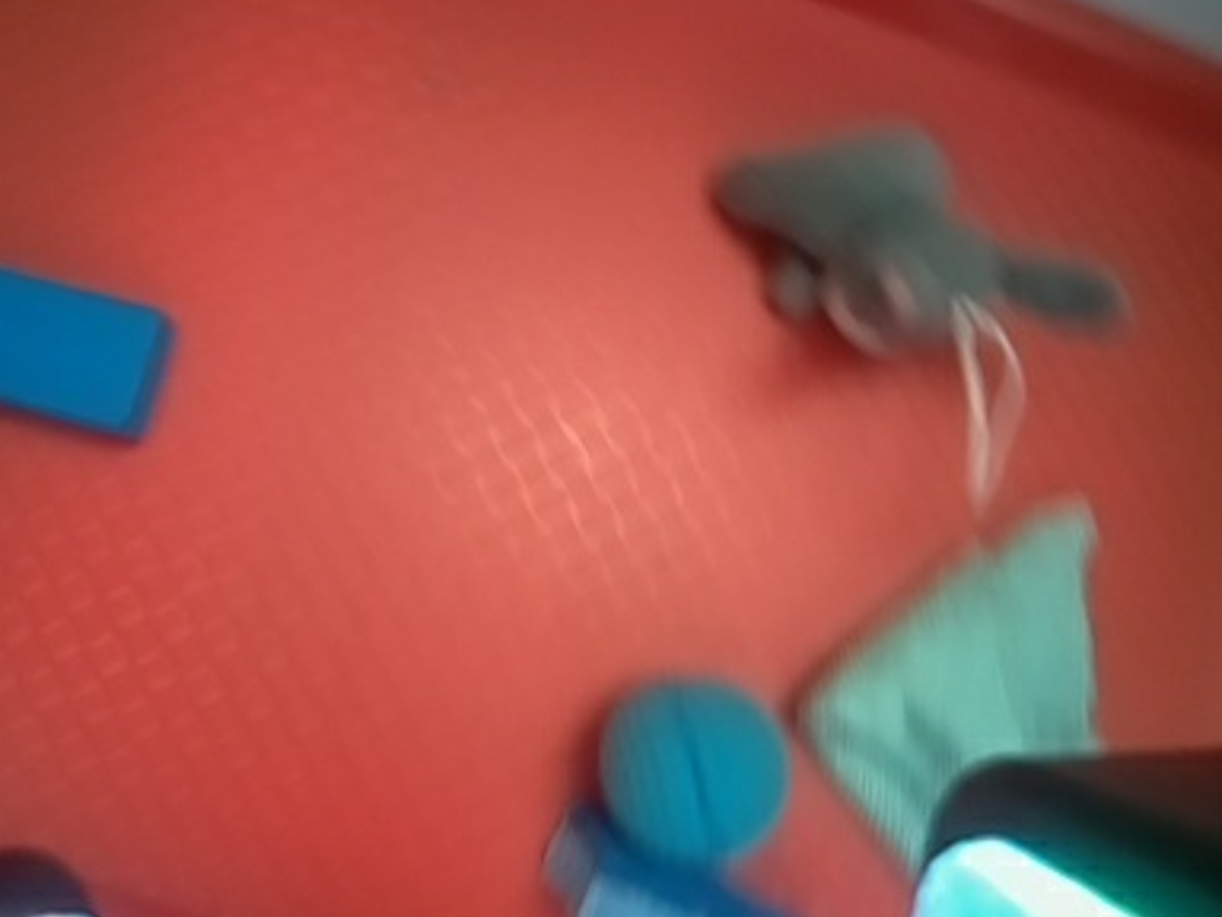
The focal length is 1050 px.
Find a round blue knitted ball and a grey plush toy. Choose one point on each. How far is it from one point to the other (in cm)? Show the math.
Round blue knitted ball: at (692, 753), depth: about 21.4 cm
Grey plush toy: at (876, 246), depth: about 22.9 cm
Gap in the image plane: about 11.6 cm
Depth gap = 22.9 - 21.4 = 1.5 cm
Distance = sqrt(gap in the image plane^2 + depth gap^2) = sqrt(11.6^2 + 1.5^2) = 11.7 cm
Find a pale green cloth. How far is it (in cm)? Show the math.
Location: (981, 673)
Opposite edges: (840, 787), (1085, 615)
Size in pixels = sqrt((1085 - 840)^2 + (787 - 615)^2) = 299 px
True size: about 7.3 cm
Depth = focal length * true size / size in pixels = 1050 * 7.3 / 299 = 25.6 cm
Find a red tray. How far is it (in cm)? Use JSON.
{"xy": [345, 55], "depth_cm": 25.5}
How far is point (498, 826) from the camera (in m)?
0.241
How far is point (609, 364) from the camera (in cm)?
25.4
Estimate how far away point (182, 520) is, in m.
0.241
